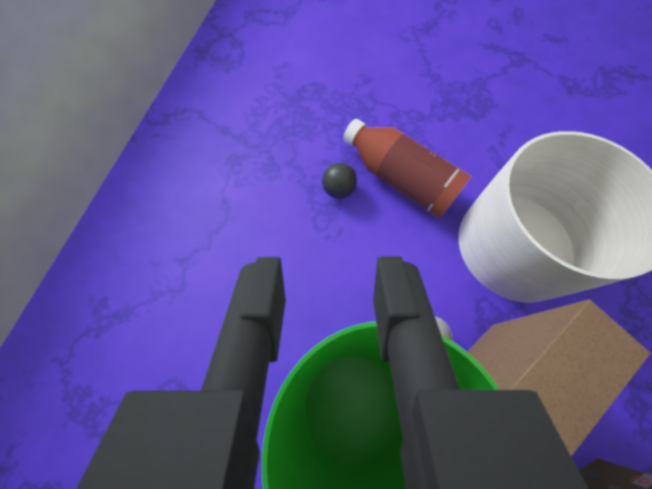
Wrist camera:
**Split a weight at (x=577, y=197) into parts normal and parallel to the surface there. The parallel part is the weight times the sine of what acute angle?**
88°

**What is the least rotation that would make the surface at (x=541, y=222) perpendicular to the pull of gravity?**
0°

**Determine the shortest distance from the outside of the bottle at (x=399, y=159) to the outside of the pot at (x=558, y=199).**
1.9 cm

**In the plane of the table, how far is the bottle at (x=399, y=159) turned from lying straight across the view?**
39°

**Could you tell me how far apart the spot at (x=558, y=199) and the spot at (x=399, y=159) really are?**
19.4 cm

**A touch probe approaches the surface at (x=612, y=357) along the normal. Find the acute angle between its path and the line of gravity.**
0°

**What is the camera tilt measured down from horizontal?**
69°

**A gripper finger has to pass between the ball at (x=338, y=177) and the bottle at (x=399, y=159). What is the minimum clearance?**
1.5 cm

